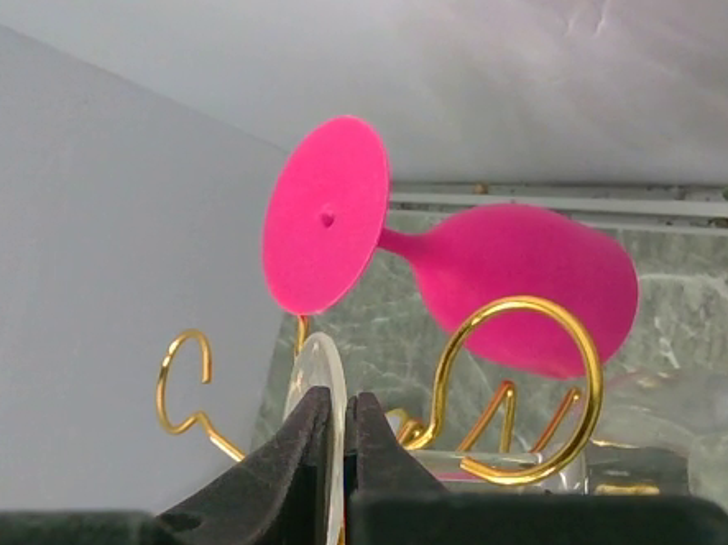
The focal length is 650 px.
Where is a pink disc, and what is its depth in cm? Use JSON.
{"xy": [326, 217], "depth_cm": 23.6}
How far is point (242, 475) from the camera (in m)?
0.09
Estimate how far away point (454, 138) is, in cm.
52.8
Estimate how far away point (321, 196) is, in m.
0.24
